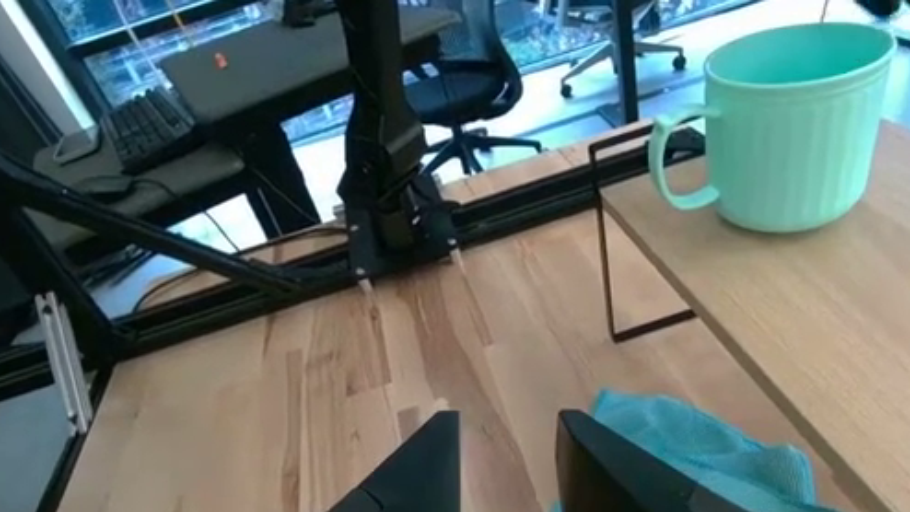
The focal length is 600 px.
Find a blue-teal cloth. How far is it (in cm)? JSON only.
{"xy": [756, 472], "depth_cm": 36.8}
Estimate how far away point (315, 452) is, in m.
0.511
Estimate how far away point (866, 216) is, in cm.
33.3
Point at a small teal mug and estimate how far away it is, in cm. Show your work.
Pixel: (772, 135)
Edges: (703, 105), (876, 141)
Size in pixels = √((876 - 703)² + (141 - 105)²) = 177 px
Real size ≈ 9.2 cm
Distance = focal length × real size / size in pixels = 600 × 9.2 / 177 = 31.2 cm
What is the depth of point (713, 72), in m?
0.327
